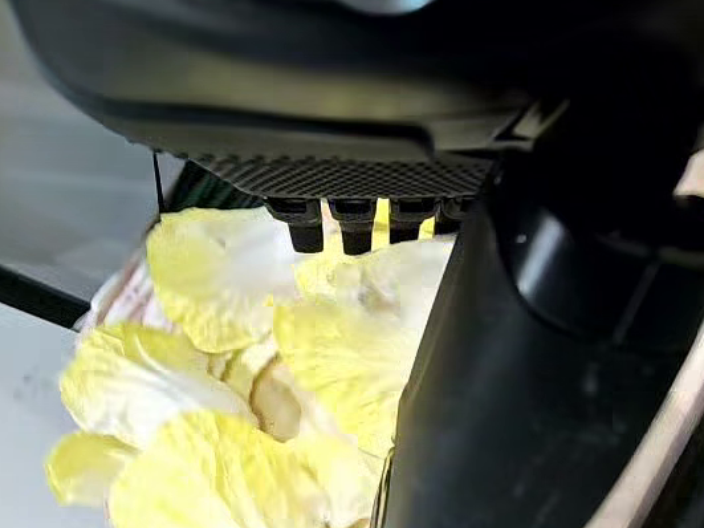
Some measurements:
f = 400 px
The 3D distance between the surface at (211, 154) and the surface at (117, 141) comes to 73.8cm.
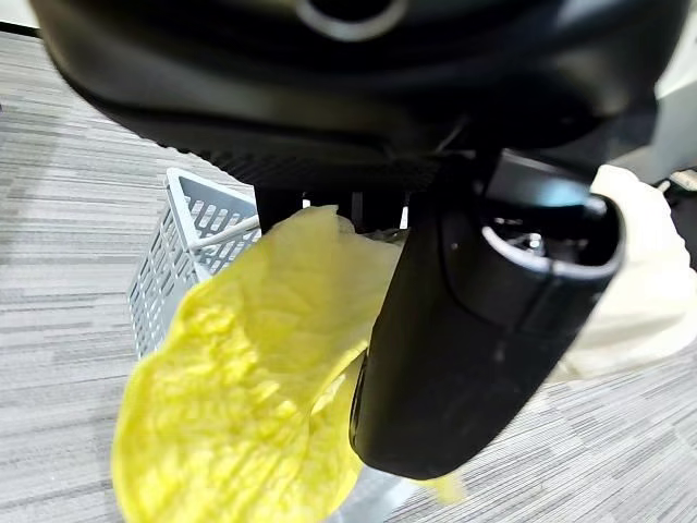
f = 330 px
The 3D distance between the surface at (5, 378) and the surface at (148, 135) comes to 88.6cm.
